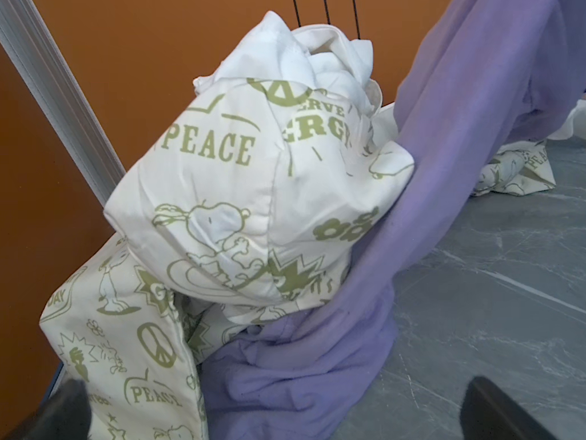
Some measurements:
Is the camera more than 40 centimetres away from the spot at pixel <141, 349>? Nope.
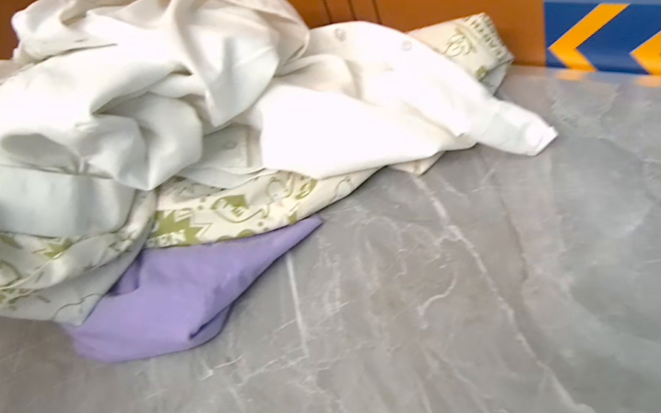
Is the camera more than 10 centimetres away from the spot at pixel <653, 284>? Yep.
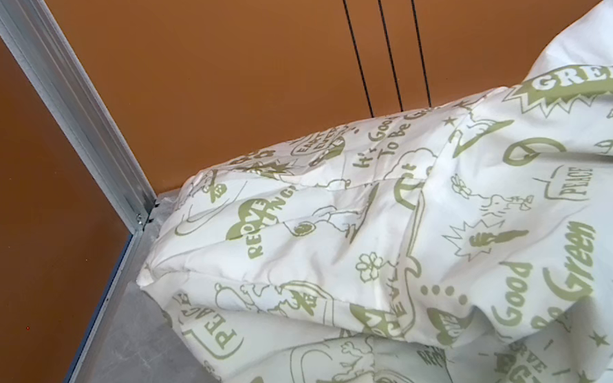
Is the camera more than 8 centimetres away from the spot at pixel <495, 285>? Yep.
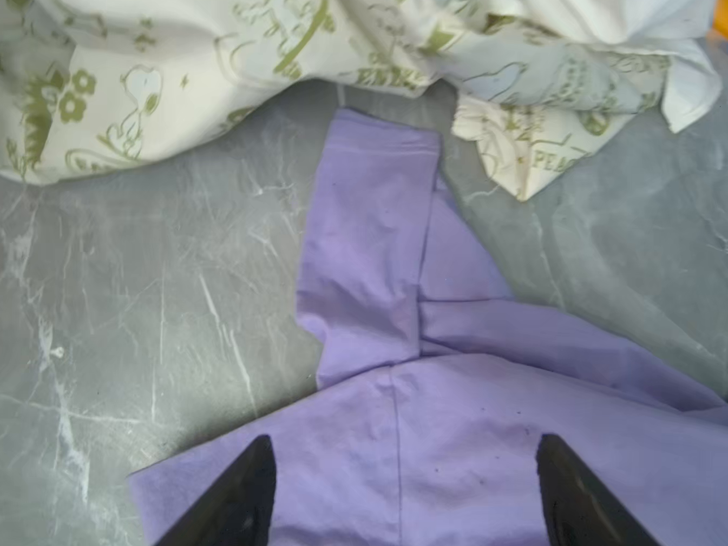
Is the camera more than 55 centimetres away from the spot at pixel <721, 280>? Nope.
